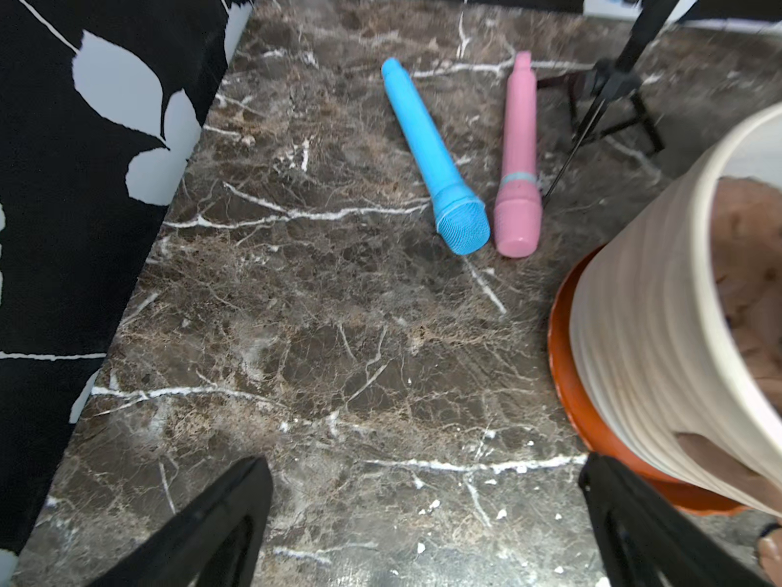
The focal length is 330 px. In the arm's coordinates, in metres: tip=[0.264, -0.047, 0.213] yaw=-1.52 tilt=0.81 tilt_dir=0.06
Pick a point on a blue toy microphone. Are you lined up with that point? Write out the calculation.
Blue toy microphone: pixel (462, 225)
Where the gripper would land if it went straight down: (428, 429)
Gap right in the image ≈ 0.032 m
Gap up in the image ≈ 0.163 m
Image right, in the arm's axes = (cos(yaw), sin(yaw)) = (cos(-1.52), sin(-1.52)) = (0.051, -0.999)
Image up, in the arm's axes = (-sin(yaw), cos(yaw)) = (0.999, 0.051)
Move = gap right * image right + gap up * image up = 0.032 * (0.051, -0.999) + 0.163 * (0.999, 0.051) = (0.164, -0.024) m
New position = tip + move = (0.264, -0.047) + (0.164, -0.024) = (0.428, -0.071) m
Length of the move = sqrt(0.164^2 + (-0.024)^2) = 0.166 m
Lined up (within 0.02 m)? 0.166 >= 0.02, so no
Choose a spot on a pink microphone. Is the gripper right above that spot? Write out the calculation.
Pink microphone: pixel (517, 211)
Where the gripper would land if it went straight down: (428, 429)
Gap right in the image ≈ 0.083 m
Gap up in the image ≈ 0.173 m
Image right, in the arm's axes = (cos(yaw), sin(yaw)) = (cos(-1.52), sin(-1.52)) = (0.051, -0.999)
Image up, in the arm's axes = (-sin(yaw), cos(yaw)) = (0.999, 0.051)
Move = gap right * image right + gap up * image up = 0.083 * (0.051, -0.999) + 0.173 * (0.999, 0.051) = (0.177, -0.074) m
New position = tip + move = (0.264, -0.047) + (0.177, -0.074) = (0.441, -0.121) m
Length of the move = sqrt(0.177^2 + (-0.074)^2) = 0.192 m
Lined up (within 0.02 m)? 0.192 >= 0.02, so no
